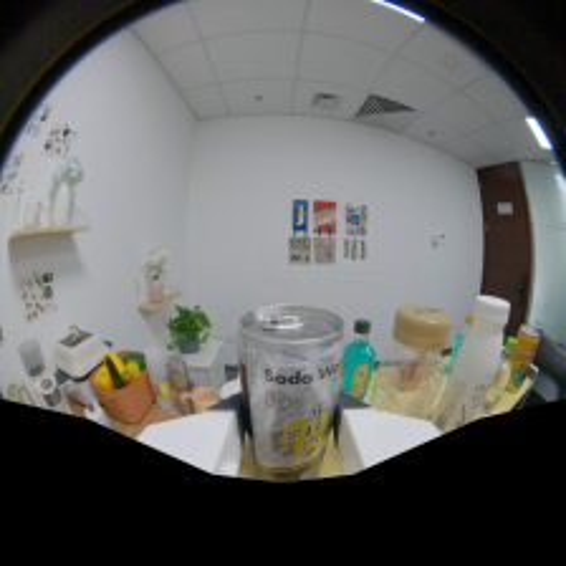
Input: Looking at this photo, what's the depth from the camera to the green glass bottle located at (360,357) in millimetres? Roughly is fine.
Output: 217 mm.
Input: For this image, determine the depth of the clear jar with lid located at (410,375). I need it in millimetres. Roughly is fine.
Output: 110 mm.
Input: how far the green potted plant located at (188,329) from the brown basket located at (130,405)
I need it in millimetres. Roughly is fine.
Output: 800 mm.
